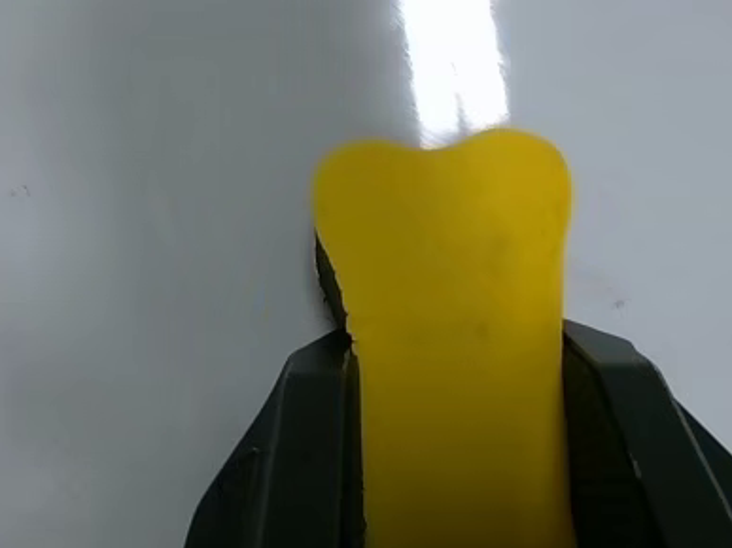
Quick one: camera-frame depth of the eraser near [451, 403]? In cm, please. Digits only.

8.2

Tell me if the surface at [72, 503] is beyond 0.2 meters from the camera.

no

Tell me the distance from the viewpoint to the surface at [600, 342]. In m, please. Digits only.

0.089

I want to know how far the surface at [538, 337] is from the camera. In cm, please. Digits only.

8.5

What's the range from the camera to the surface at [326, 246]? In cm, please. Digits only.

8.8

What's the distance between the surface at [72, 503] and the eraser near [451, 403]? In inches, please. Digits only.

2.6

